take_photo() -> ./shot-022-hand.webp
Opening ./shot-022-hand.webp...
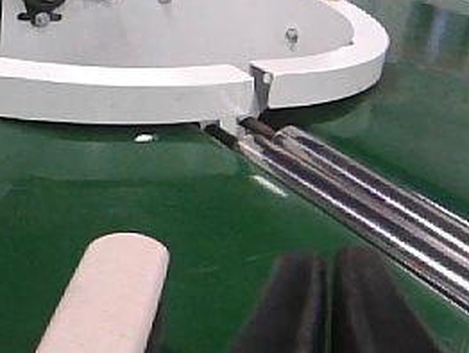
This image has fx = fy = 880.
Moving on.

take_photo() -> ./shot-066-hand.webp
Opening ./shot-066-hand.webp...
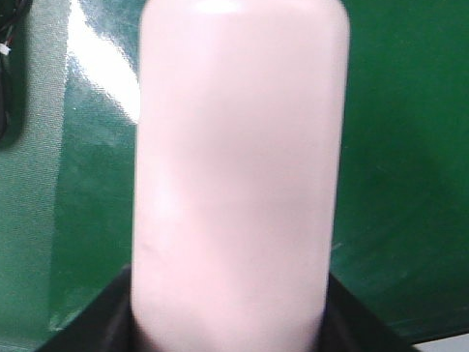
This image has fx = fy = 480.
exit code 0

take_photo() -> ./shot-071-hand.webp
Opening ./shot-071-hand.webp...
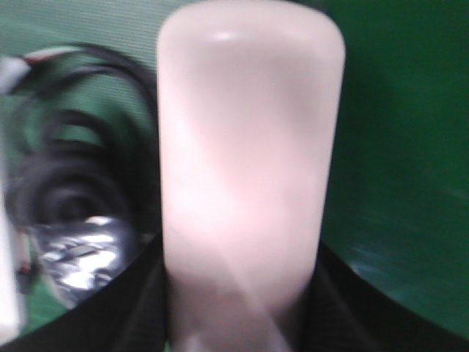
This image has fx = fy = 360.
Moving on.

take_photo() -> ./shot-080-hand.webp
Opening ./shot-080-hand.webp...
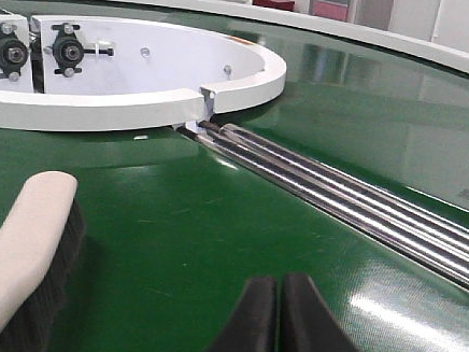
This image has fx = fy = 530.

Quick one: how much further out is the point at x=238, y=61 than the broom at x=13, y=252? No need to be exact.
74 cm

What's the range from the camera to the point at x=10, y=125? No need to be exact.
63 cm

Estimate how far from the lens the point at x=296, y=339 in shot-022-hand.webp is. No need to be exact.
10 cm

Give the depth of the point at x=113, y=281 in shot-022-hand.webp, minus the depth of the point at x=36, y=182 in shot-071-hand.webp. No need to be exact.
23 cm

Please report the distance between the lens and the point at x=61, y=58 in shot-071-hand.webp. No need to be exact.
13 cm

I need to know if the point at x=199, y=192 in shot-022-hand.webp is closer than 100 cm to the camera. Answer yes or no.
yes

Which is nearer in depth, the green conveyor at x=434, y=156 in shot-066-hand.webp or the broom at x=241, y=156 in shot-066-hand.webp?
the broom

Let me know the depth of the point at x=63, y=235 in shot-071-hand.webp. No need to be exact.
16 cm

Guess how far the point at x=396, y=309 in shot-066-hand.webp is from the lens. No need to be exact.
29 cm

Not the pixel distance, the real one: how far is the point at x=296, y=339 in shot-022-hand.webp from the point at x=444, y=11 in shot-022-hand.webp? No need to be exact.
131 cm

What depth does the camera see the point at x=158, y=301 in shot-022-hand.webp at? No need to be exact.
38 cm

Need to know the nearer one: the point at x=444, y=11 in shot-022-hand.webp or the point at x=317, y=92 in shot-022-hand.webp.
the point at x=317, y=92 in shot-022-hand.webp

